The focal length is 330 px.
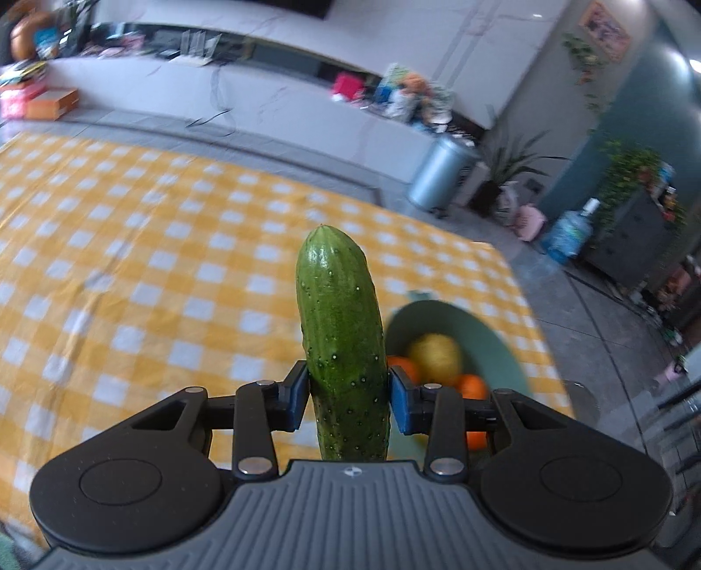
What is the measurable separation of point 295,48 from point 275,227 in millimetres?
1602

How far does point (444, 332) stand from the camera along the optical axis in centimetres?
37.5

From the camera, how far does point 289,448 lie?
26.7 centimetres

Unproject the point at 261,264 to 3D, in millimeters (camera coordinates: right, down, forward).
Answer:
(-114, -36, 402)

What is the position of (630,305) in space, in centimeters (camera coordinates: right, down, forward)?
(314.2, 13.8, 268.4)

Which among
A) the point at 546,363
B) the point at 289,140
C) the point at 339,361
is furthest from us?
the point at 289,140

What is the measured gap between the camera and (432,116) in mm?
1680

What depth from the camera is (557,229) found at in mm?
2144

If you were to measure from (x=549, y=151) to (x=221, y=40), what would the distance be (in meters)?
2.289

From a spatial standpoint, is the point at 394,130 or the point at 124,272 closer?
the point at 124,272

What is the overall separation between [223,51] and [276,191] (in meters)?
1.539

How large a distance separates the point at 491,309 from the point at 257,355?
41.3 centimetres

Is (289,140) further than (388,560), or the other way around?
(289,140)

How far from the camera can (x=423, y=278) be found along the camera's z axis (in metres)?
0.519

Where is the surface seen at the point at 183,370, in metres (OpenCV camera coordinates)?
(-0.158, 0.072, 0.273)

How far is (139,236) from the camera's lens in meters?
0.346

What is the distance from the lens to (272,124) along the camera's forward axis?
4.941 ft

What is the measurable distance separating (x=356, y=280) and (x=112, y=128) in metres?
1.745

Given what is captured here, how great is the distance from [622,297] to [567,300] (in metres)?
1.798

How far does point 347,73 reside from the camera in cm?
156.8

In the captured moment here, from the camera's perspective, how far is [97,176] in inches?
14.75

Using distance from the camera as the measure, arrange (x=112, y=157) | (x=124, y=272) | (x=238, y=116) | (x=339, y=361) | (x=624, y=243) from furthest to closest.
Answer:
(x=624, y=243)
(x=238, y=116)
(x=112, y=157)
(x=124, y=272)
(x=339, y=361)

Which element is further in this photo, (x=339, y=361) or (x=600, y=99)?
(x=600, y=99)
